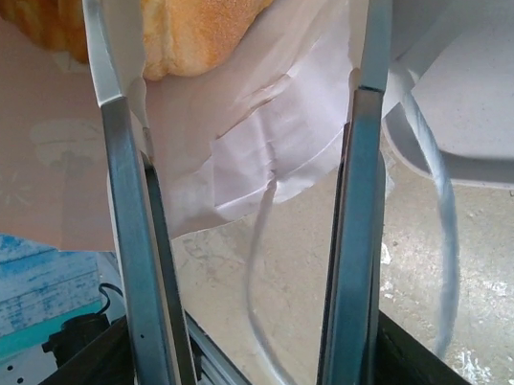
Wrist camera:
1. Give the lateral move that would center the gripper on the bread. Answer in m.
0.026 meters left.
2. What advance is still needed to bring the fingertips level with the bread? Answer in m.
0.119 meters.
